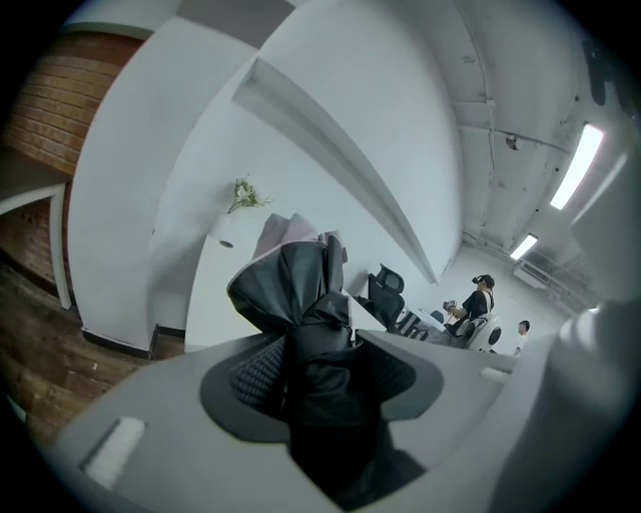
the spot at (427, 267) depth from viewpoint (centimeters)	245
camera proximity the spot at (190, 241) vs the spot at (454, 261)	spot at (190, 241)
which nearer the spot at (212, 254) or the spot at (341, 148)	spot at (212, 254)
